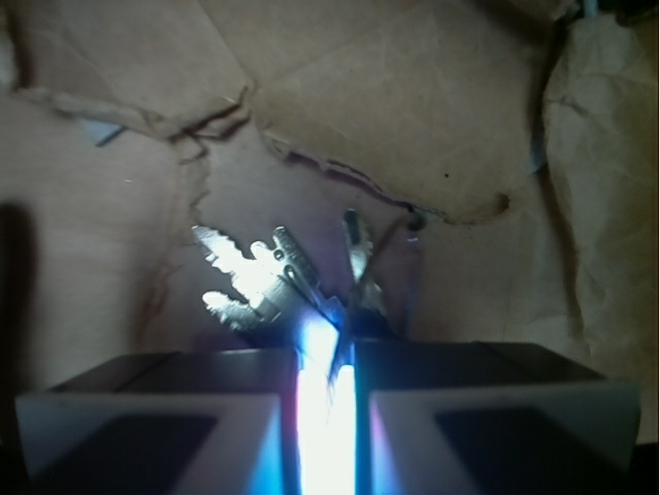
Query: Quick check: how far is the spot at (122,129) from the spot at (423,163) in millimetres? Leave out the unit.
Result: 72
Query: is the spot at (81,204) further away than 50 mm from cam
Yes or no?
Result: yes
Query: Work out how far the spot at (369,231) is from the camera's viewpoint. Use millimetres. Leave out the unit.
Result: 84
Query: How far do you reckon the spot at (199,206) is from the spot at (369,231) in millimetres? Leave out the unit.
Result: 41
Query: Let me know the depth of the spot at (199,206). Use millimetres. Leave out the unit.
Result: 77
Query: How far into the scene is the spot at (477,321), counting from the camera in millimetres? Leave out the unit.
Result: 88
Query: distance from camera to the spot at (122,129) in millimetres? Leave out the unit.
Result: 73
